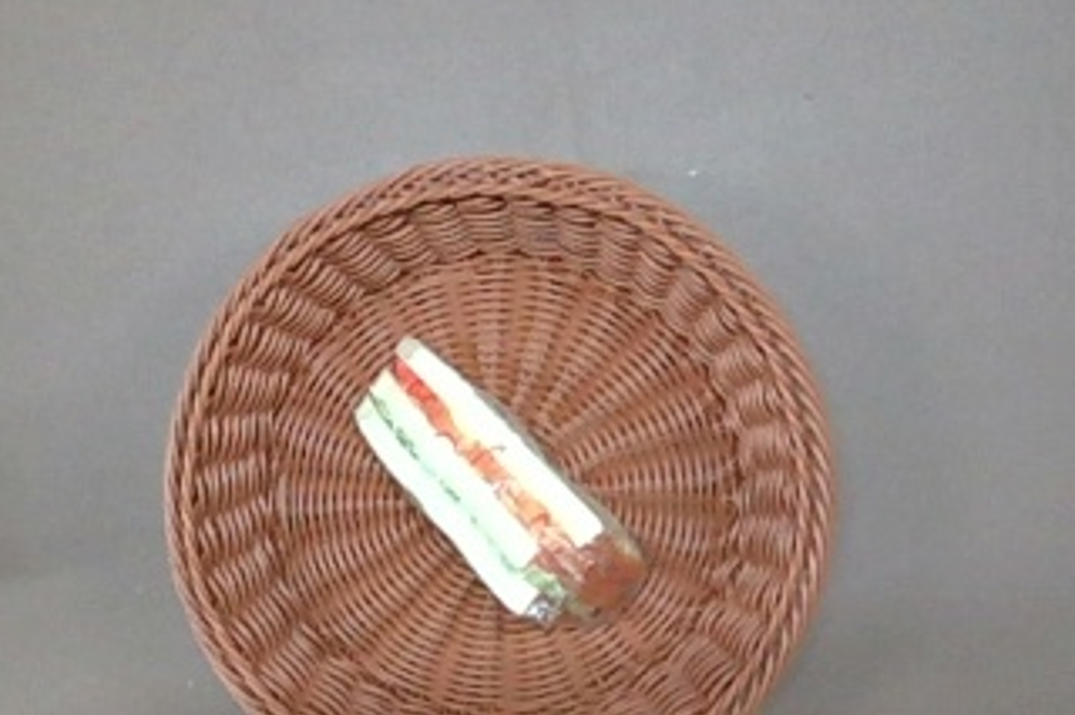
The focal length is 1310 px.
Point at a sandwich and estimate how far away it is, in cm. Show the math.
Location: (498, 488)
Edge pixels: (448, 535), (535, 446)
Size in pixels = √((535 − 448)² + (535 − 446)²) = 124 px
Actual size ≈ 5.0 cm
Depth = focal length × actual size / size in pixels = 1310 × 5.0 / 124 = 52.8 cm
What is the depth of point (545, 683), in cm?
62.2
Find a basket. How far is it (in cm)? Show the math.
Location: (273, 572)
Edge pixels: (166, 491), (831, 491)
Size in pixels = 831 − 166 = 665 px
Actual size ≈ 29.1 cm
Depth = focal length × actual size / size in pixels = 1310 × 29.1 / 665 = 57.3 cm
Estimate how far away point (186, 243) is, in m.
0.62
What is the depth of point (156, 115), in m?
0.61
